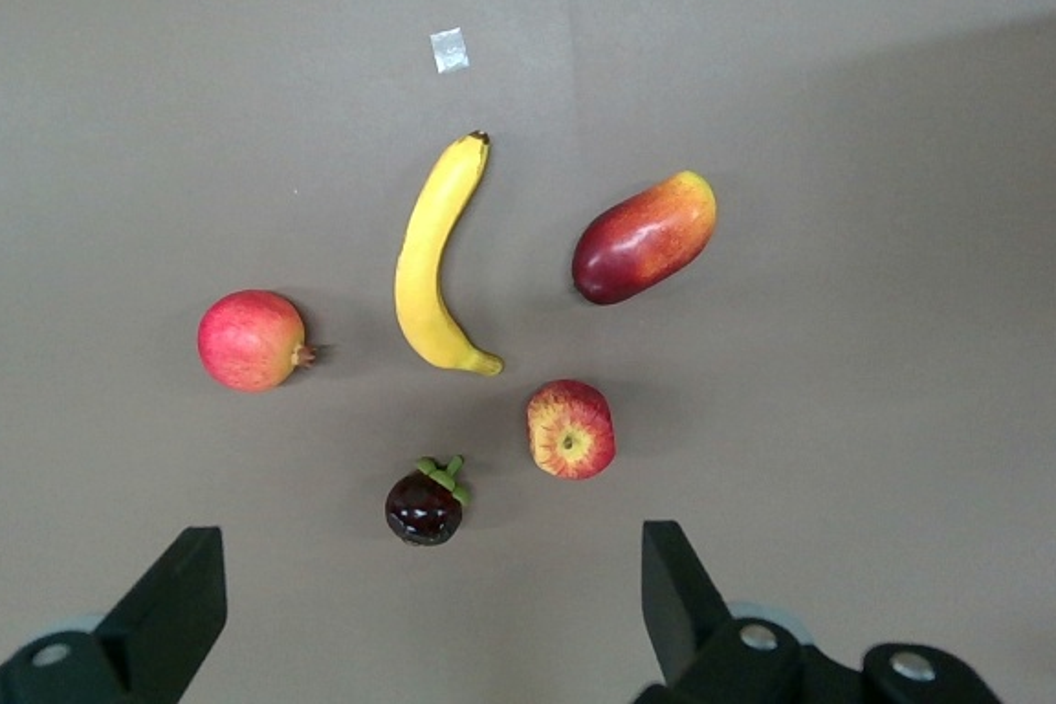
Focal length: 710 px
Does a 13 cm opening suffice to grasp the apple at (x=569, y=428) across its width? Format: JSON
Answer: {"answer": true}
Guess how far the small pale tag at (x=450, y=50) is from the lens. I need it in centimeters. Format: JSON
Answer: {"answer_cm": 54}
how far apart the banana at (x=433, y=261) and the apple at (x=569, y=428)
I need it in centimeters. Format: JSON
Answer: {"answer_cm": 16}
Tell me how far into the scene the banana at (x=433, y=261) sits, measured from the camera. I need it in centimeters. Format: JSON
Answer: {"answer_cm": 53}
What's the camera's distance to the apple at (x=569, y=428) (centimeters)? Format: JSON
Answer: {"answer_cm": 52}
